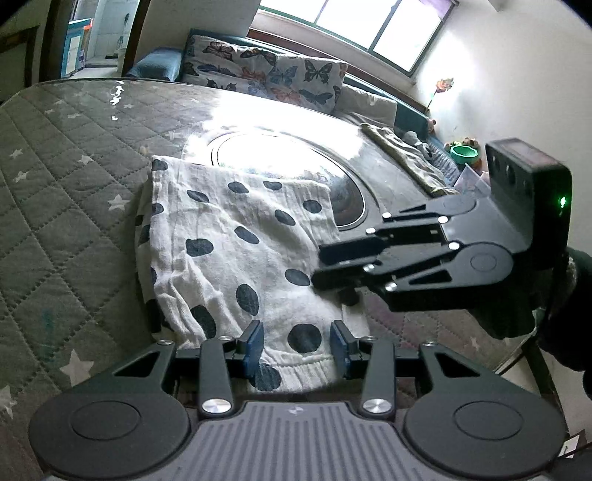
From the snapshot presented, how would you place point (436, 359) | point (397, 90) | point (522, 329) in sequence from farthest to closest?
point (397, 90) > point (522, 329) > point (436, 359)

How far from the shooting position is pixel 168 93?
431 mm

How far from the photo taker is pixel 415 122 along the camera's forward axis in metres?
2.277

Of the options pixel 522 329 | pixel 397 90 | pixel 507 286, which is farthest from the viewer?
pixel 397 90

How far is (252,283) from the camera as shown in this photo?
178 millimetres

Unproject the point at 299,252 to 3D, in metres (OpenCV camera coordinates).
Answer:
(0.001, -0.008, 0.223)

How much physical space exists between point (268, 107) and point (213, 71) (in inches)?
49.46

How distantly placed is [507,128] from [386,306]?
99.85 inches

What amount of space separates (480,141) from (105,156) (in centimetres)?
275.1

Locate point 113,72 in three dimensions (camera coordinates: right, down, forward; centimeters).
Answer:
(-207.8, -214.6, 201.9)

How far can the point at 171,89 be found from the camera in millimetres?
447

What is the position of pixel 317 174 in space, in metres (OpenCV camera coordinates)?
(0.030, -0.135, 0.410)

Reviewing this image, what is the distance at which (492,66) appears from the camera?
63.91 inches

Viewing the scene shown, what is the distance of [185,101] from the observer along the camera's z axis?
42.3cm

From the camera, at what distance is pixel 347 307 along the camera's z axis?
0.203 m

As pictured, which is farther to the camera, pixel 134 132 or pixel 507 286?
pixel 134 132

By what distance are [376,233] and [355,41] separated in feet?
10.333

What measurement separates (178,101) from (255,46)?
5.249 ft

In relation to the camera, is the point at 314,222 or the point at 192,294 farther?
the point at 314,222

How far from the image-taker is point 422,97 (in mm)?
2517

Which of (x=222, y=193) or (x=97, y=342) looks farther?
(x=222, y=193)

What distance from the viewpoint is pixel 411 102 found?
240.6 cm

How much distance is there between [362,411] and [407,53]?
144.92 inches
